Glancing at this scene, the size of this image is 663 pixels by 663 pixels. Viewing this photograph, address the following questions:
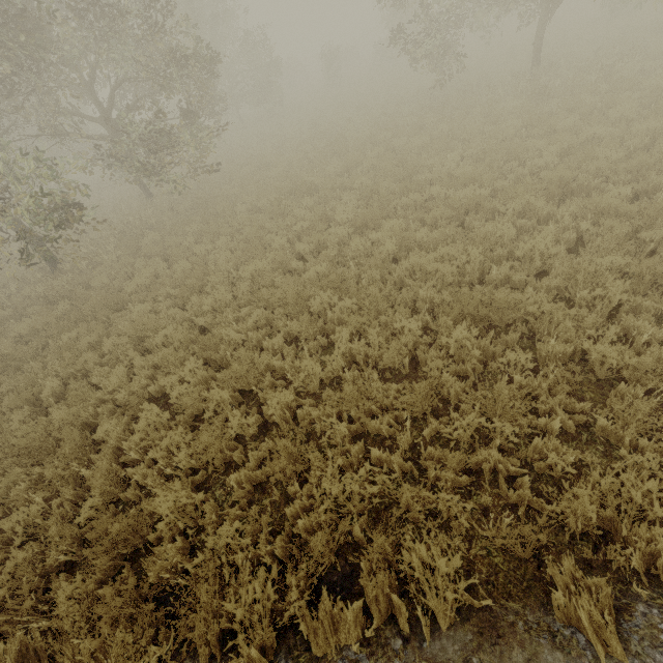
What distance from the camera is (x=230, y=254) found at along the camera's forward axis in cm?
937

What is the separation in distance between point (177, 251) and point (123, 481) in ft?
23.5

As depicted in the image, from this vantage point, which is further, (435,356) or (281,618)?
(435,356)

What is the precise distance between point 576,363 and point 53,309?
12.7 meters

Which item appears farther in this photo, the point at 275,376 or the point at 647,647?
the point at 275,376

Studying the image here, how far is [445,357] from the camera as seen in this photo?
5.26m

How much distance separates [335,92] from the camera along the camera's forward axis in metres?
26.2

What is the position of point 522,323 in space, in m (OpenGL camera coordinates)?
(3.07, 0.12, -5.32)

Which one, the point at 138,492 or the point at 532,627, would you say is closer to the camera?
the point at 532,627

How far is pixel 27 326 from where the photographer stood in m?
9.30

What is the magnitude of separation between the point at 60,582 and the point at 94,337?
5434 millimetres

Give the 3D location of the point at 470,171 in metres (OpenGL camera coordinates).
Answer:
(3.61, 4.15, -8.59)

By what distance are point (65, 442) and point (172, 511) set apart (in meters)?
2.88

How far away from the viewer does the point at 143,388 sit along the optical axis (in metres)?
6.53

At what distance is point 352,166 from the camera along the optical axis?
1211 centimetres

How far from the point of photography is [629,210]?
5.98m

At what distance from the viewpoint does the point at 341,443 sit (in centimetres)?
425

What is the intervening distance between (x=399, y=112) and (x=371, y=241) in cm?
1166

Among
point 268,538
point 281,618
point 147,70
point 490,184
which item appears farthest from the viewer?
point 147,70

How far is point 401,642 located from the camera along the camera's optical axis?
2.89 m

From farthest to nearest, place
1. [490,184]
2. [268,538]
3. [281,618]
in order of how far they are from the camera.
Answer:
[490,184]
[268,538]
[281,618]

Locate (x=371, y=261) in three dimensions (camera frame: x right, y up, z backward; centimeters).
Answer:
(80, 140, -666)
